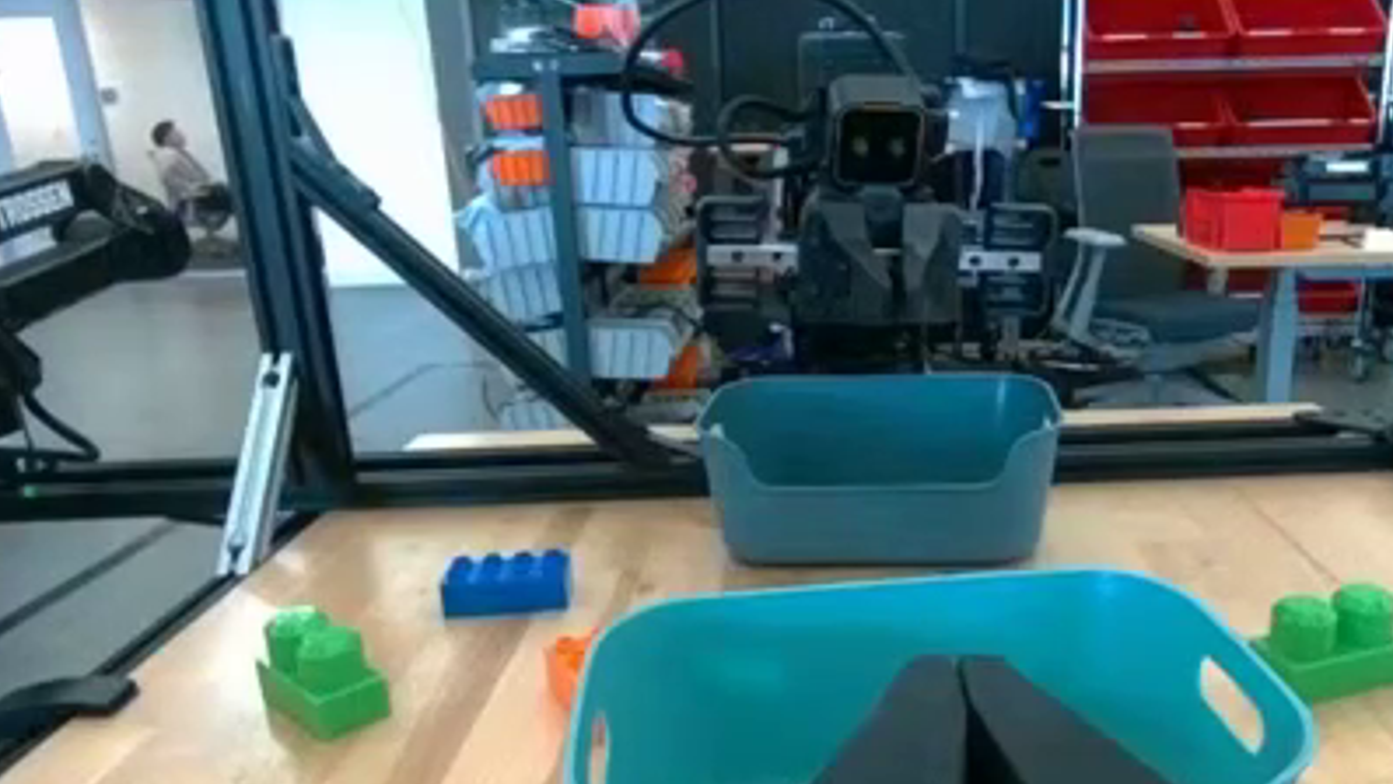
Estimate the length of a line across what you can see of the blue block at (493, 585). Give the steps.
Physical size ≈ 6.5 cm
Edge pixels: (441, 589), (570, 580)
Apparent size = √((570 - 441)² + (589 - 580)²) = 129 px
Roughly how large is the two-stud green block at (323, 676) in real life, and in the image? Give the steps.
Physical size ≈ 5.0 cm
Edge pixels: (323, 617), (323, 736)
Apparent size = 736 - 617 = 119 px
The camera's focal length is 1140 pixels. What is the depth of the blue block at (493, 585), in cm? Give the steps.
Depth = focal length · physical size / apparent size = 1140 · 6.5 / 129 = 57.4 cm
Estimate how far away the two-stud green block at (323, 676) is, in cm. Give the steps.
Depth = focal length · physical size / apparent size = 1140 · 5.0 / 119 = 47.9 cm
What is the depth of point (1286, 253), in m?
2.565
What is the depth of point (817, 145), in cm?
61.1
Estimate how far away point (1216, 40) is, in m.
4.519
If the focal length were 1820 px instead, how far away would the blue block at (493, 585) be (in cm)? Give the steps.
Depth = focal length · physical size / apparent size = 1820 · 6.5 / 129 = 91.7 cm
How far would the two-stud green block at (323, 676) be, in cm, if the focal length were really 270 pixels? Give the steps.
Depth = focal length · physical size / apparent size = 270 · 5.0 / 119 = 11.3 cm
